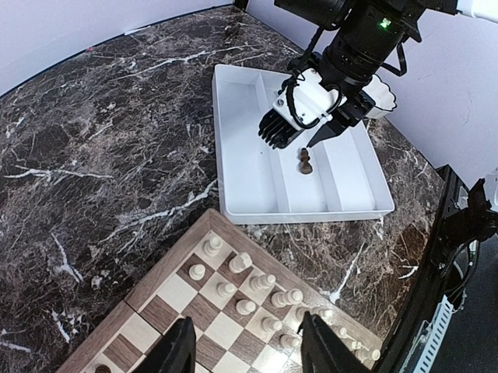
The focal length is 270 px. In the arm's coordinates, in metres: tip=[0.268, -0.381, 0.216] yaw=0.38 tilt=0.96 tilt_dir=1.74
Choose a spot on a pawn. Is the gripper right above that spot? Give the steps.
Pawn: pixel (270, 324)
Going straight down, the gripper lands at: (196, 325)
Error right in the picture ≈ 0.070 m
Error up in the picture ≈ 0.001 m
Picture right, in the arm's axes = (cos(yaw), sin(yaw)) = (cos(0.38), sin(0.38)) = (0.929, 0.371)
Picture up, in the arm's axes = (-sin(yaw), cos(yaw)) = (-0.371, 0.929)
Move = error right × picture right + error up × picture up = 0.070 × (0.929, 0.371) + 0.001 × (-0.371, 0.929) = (0.065, 0.027) m
Target = tip + move = (0.268, -0.381) + (0.065, 0.027) = (0.333, -0.354) m
Length of the move = √(0.065² + 0.027²) = 0.070 m
Lined up (within 0.02 m)? 0.070 ≥ 0.02, so no
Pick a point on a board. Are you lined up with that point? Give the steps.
Board: pixel (234, 345)
Going straight down, the gripper lands at: (196, 325)
Error right in the picture ≈ 0.037 m
Error up in the picture ≈ -0.021 m
Picture right, in the arm's axes = (cos(yaw), sin(yaw)) = (cos(0.38), sin(0.38)) = (0.929, 0.371)
Picture up, in the arm's axes = (-sin(yaw), cos(yaw)) = (-0.371, 0.929)
Move = error right × picture right + error up × picture up = 0.037 × (0.929, 0.371) + (-0.021) × (-0.371, 0.929) = (0.042, -0.006) m
Target = tip + move = (0.268, -0.381) + (0.042, -0.006) = (0.310, -0.387) m
Length of the move = √(0.042² + (-0.006)²) = 0.042 m
Lined up (within 0.02 m)? 0.042 ≥ 0.02, so no
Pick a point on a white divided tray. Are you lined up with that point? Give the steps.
White divided tray: pixel (265, 189)
Going straight down, the gripper lands at: (196, 325)
Error right in the picture ≈ 0.084 m
Error up in the picture ≈ 0.175 m
Picture right, in the arm's axes = (cos(yaw), sin(yaw)) = (cos(0.38), sin(0.38)) = (0.929, 0.371)
Picture up, in the arm's axes = (-sin(yaw), cos(yaw)) = (-0.371, 0.929)
Move = error right × picture right + error up × picture up = 0.084 × (0.929, 0.371) + 0.175 × (-0.371, 0.929) = (0.013, 0.194) m
Target = tip + move = (0.268, -0.381) + (0.013, 0.194) = (0.281, -0.187) m
Length of the move = √(0.013² + 0.194²) = 0.194 m
Lined up (within 0.02 m)? 0.194 ≥ 0.02, so no
